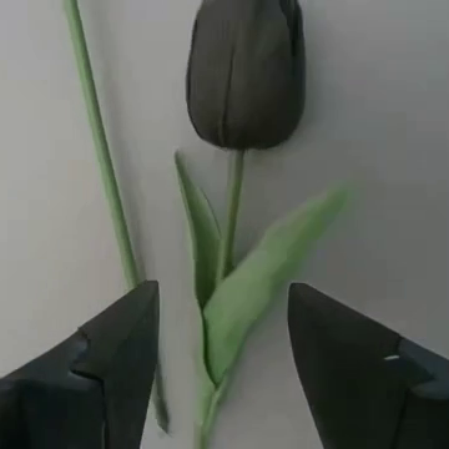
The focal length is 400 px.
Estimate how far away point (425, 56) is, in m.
0.118
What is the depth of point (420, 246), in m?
0.131
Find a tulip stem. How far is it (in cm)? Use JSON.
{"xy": [238, 160], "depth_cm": 14.3}
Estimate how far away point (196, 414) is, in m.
0.176
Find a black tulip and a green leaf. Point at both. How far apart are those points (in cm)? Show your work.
Black tulip: at (246, 67), depth ≈ 10.8 cm
Green leaf: at (202, 223), depth ≈ 15.0 cm
Difference in the image plane ≈ 4.3 cm
Depth difference = 15.0 - 10.8 = 4.2 cm
Total distance = sqrt(difference in the image plane^2 + depth difference^2) = sqrt(4.3^2 + 4.2^2) = 6.0 cm
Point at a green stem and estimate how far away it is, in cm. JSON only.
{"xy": [85, 55], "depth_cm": 15.0}
